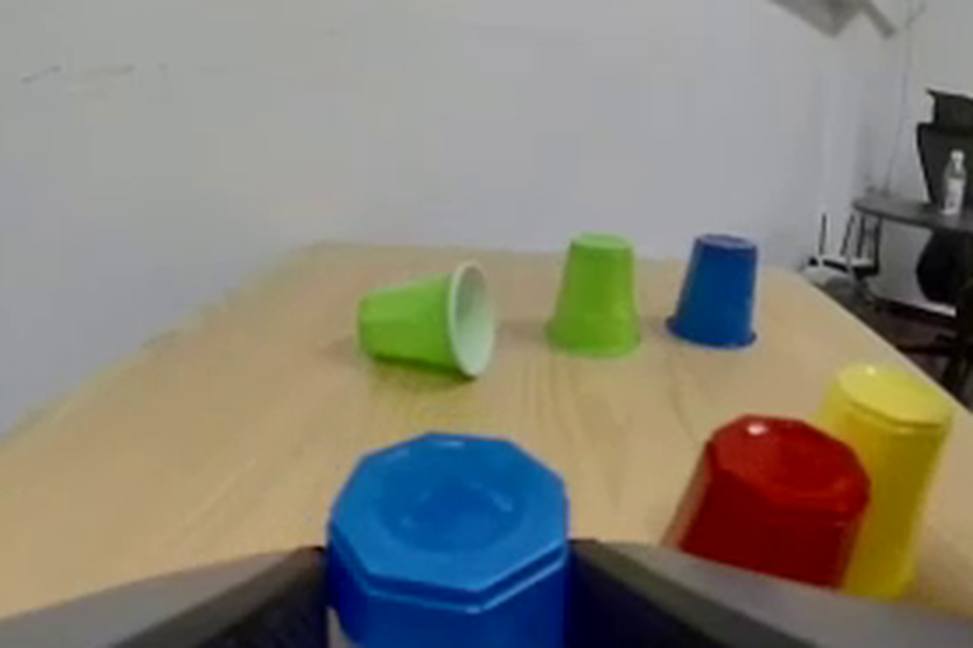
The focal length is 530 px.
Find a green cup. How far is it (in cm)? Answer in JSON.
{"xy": [435, 324], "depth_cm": 31.3}
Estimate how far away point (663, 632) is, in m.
0.07
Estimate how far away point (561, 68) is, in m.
0.88
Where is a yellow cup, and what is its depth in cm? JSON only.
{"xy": [894, 415], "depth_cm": 14.7}
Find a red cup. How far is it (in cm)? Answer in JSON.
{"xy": [778, 492], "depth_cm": 12.1}
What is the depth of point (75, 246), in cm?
51.5
